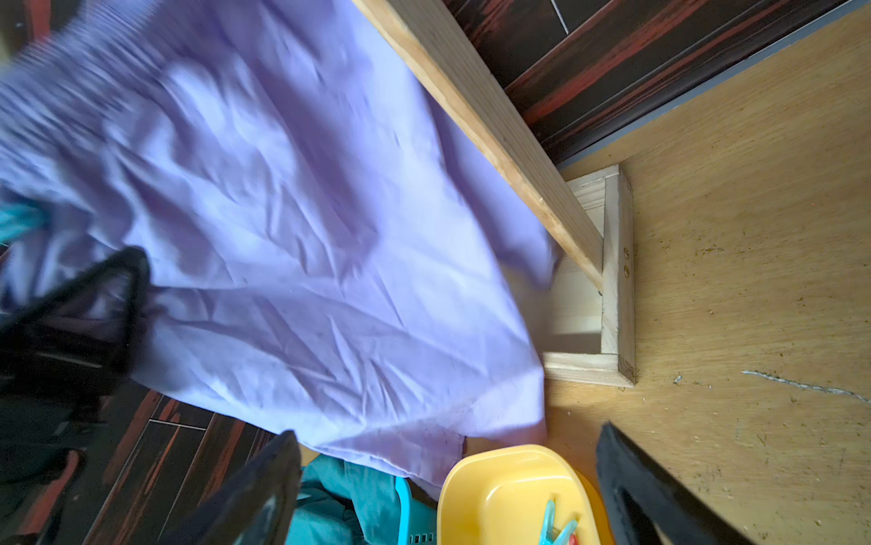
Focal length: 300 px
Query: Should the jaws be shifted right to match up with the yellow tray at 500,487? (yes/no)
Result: Yes.
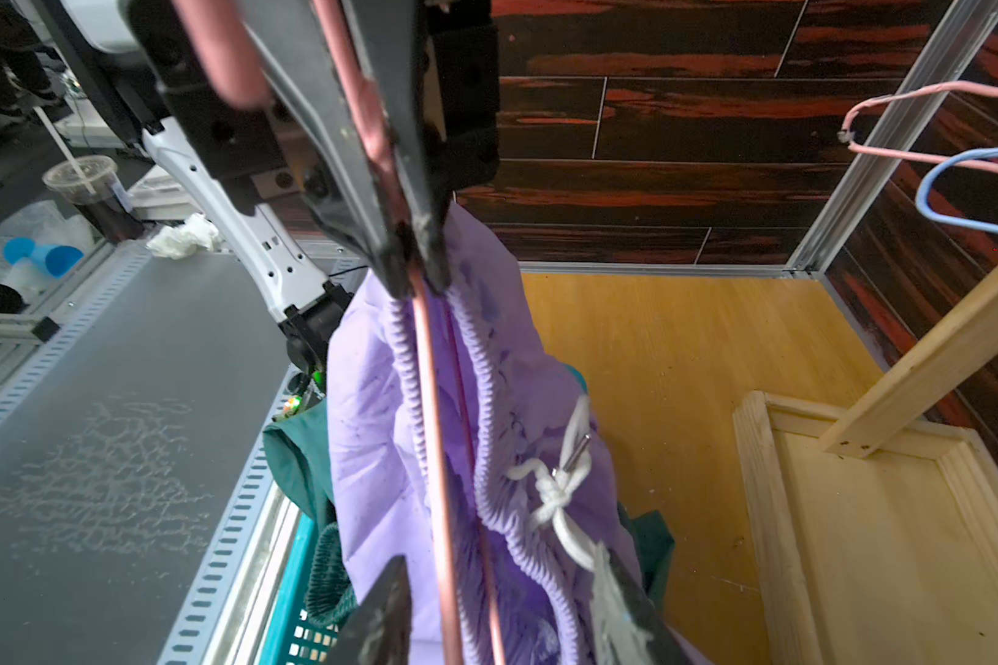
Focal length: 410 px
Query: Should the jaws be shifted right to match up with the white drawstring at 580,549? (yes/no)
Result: Yes.
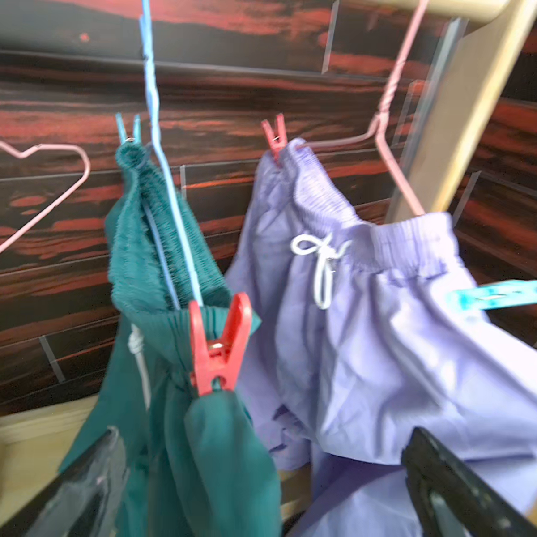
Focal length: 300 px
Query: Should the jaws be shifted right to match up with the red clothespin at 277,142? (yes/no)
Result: Yes.
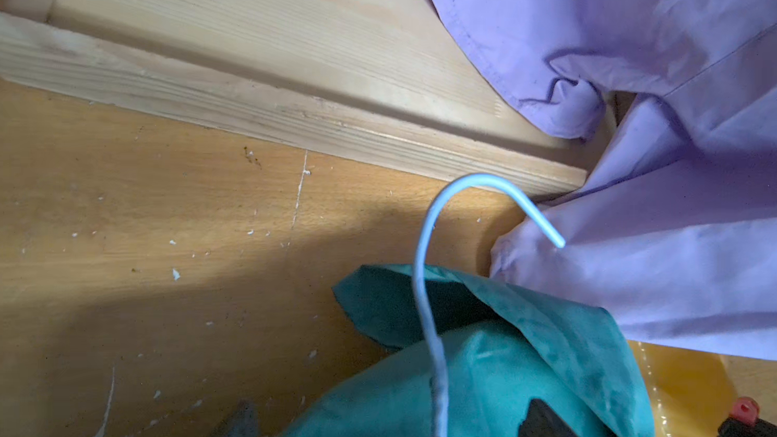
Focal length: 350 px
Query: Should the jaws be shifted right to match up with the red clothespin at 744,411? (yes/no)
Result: Yes.
